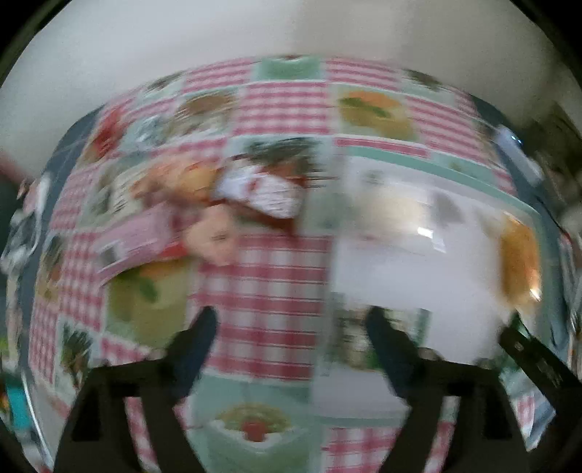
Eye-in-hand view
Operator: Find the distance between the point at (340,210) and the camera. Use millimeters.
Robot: It's about 164 millimeters away.
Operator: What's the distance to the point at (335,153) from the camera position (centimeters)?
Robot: I'd say 21.8 centimeters.
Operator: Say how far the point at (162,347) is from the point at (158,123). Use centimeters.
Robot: Best guess: 29.6 centimeters.
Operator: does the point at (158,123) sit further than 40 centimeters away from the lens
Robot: No.
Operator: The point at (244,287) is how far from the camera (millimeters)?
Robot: The point at (244,287) sits about 178 millimeters away.
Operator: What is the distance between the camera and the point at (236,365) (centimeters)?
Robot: I'd say 15.7 centimeters.
